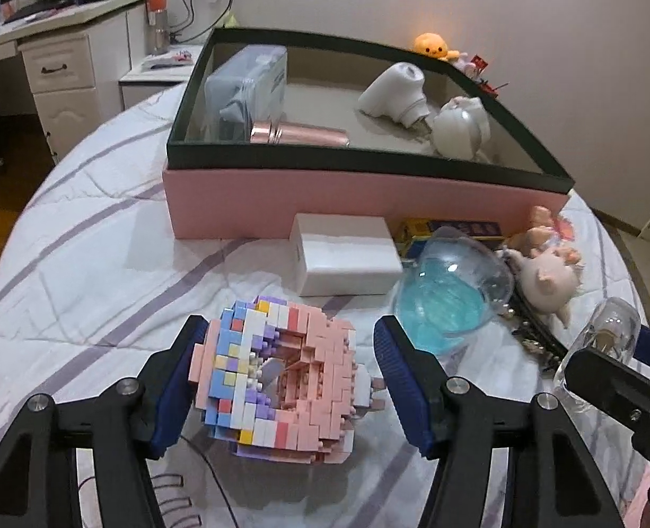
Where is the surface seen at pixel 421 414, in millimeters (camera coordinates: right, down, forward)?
(25, 38, 74)

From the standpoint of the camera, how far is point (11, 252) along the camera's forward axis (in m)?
0.12

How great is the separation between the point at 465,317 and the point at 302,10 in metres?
1.30

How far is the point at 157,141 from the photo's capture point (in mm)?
206

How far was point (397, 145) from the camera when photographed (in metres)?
0.26

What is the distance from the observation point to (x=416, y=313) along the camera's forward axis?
16.3 centimetres

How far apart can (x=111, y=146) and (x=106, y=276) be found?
12.2 centimetres

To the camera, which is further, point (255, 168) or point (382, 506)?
point (255, 168)

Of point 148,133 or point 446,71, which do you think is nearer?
point 148,133

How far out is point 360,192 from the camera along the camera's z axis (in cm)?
16.2

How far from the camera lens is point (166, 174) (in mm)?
130

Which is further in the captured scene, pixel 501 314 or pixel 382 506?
pixel 501 314

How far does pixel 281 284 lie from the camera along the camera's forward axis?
0.519 ft

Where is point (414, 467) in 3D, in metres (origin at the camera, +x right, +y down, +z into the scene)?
(0.040, 0.086, 0.115)

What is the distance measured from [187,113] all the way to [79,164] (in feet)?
0.35

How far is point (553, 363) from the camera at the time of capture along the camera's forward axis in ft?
0.49

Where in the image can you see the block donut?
(281, 379)

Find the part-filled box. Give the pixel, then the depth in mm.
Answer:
[350, 201], 166 mm

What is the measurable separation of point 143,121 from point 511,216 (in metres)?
0.29
